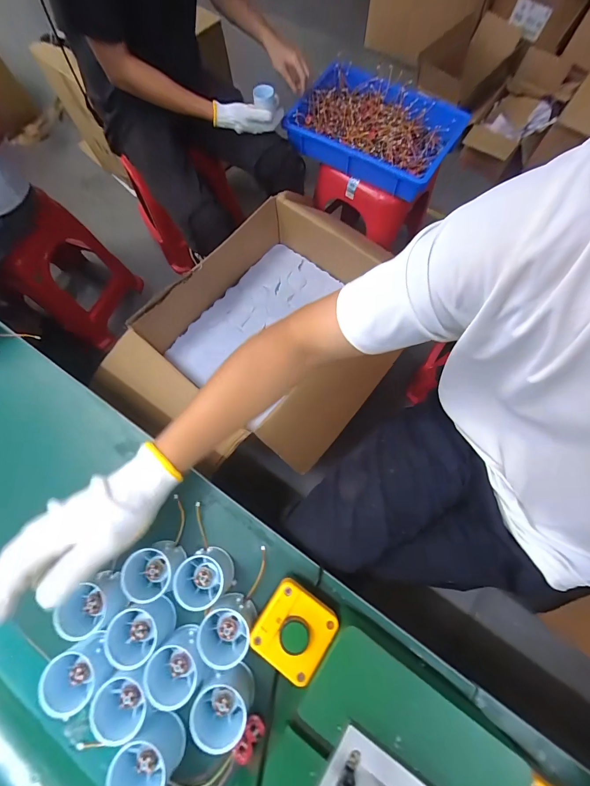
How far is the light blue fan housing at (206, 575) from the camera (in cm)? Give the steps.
Opposite edges: (225, 551), (178, 604)
True span ~ 7.8 cm
Span in pixels = sqrt((225 - 178)**2 + (604 - 551)**2) = 71 px
Focal length ~ 320 px
Depth = focal length * true span / span in pixels = 320 * 7.8 / 71 = 35.2 cm
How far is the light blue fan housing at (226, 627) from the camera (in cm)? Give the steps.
Opposite edges: (235, 592), (215, 670)
True span ~ 8.5 cm
Span in pixels = sqrt((235 - 215)**2 + (670 - 592)**2) = 81 px
Depth = focal length * true span / span in pixels = 320 * 8.5 / 81 = 33.6 cm
